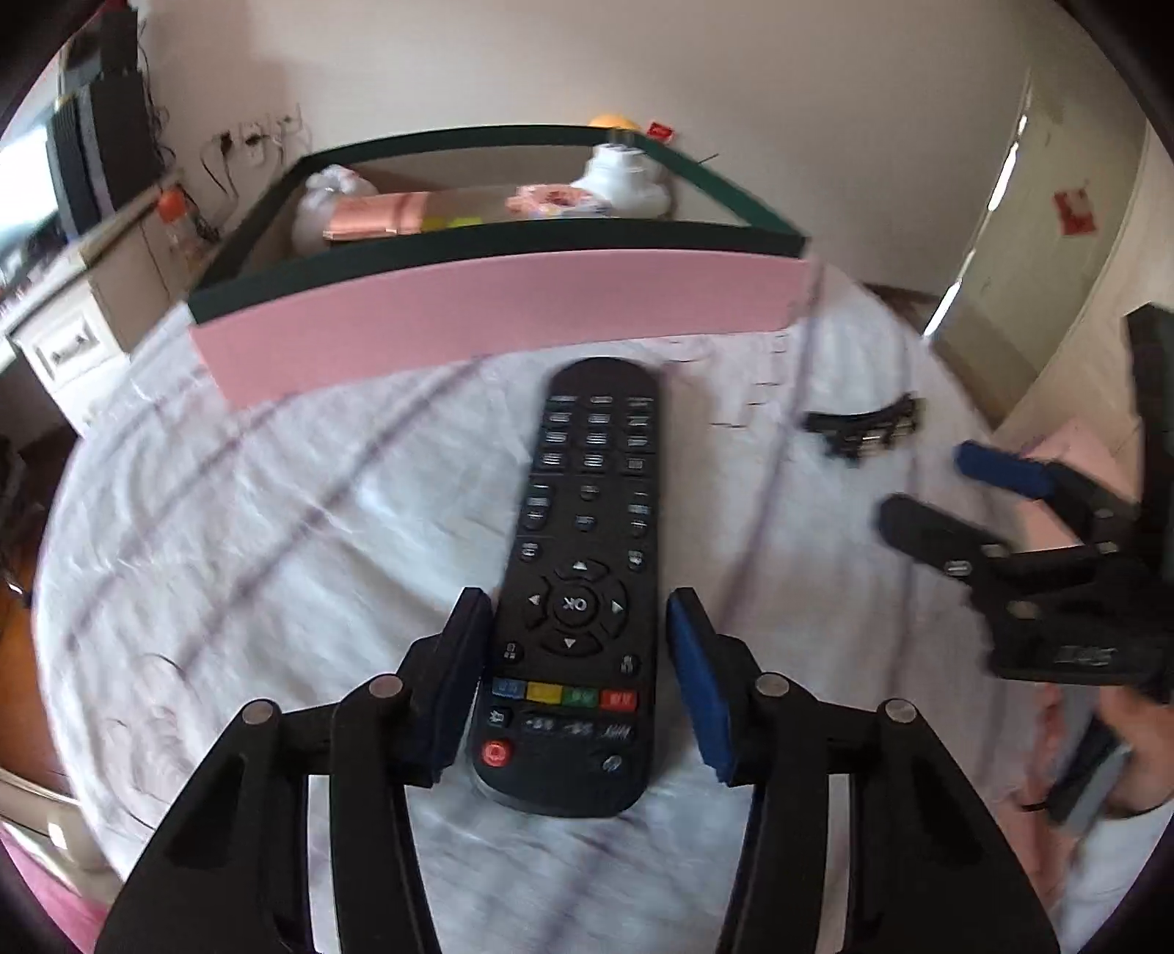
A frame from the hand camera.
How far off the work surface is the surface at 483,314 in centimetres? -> 2.0
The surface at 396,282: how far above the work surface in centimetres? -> 4.1
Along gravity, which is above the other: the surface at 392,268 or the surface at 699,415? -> surface at 392,268
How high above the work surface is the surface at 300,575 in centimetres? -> 0.0
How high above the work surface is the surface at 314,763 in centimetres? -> 3.7
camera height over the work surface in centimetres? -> 12.0
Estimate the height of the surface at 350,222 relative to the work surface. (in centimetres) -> 4.2
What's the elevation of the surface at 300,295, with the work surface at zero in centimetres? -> 4.4
